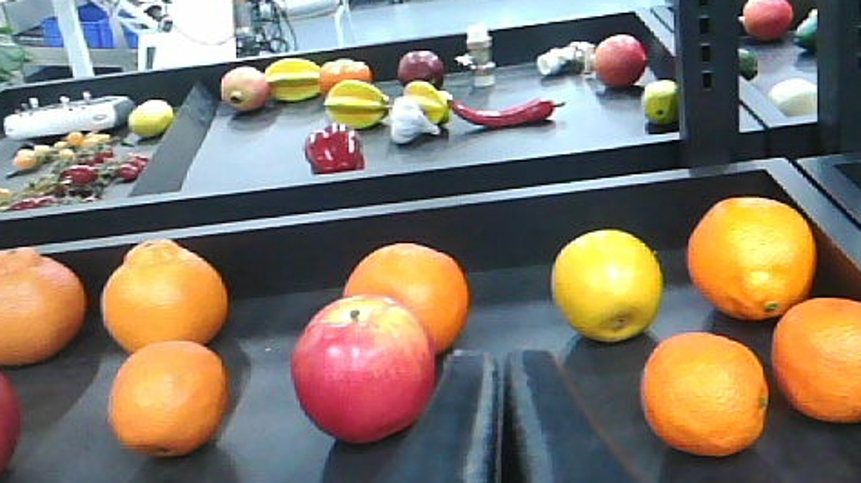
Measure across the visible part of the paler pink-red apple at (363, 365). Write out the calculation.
Real size ~ 9.9 cm
Opposite edges: (363, 296), (363, 442)
Apparent size = 442 - 296 = 146 px
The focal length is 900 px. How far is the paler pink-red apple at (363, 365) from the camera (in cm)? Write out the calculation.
Distance from the camera = focal length * real size / apparent size = 900 * 9.9 / 146 = 61.0 cm
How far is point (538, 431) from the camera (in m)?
0.095
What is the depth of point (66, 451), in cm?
65.4
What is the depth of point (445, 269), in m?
0.707
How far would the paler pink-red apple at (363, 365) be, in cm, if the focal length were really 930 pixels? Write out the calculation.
Distance from the camera = focal length * real size / apparent size = 930 * 9.9 / 146 = 63.1 cm
